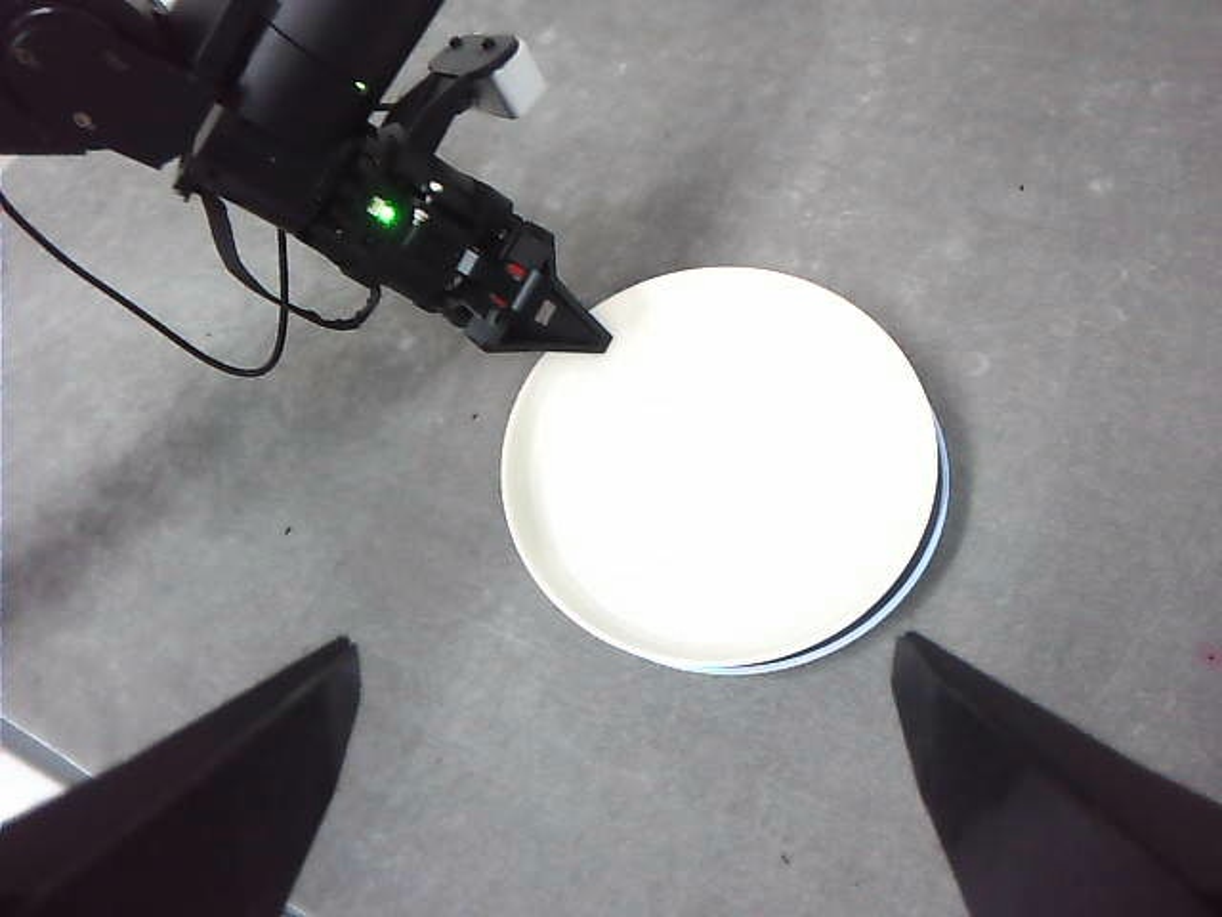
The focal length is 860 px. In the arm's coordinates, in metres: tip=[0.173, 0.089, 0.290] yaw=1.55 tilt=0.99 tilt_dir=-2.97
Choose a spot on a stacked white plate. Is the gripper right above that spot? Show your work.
Stacked white plate: at (716, 469)
Going straight down, the gripper lands at: (805, 907)
Offset right in the picture ≈ -0.021 m
Offset up in the picture ≈ 0.194 m
Picture right, in the arm's axes = (cos(yaw), sin(yaw)) = (cos(1.55), sin(1.55)) = (0.021, 1.000)
Picture up, in the arm's axes = (-sin(yaw), cos(yaw)) = (-1.000, 0.021)
Move = offset right * picture right + offset up * picture up = -0.021 * (0.021, 1.000) + 0.194 * (-1.000, 0.021) = (-0.194, -0.017) m
Goal = tip + move = (0.173, 0.089) + (-0.194, -0.017) = (-0.021, 0.072) m
Distance to move = sqrt((-0.194)^2 + (-0.017)^2) = 0.195 m
Lined up (within 0.02 m)? 0.195 >= 0.02, so no
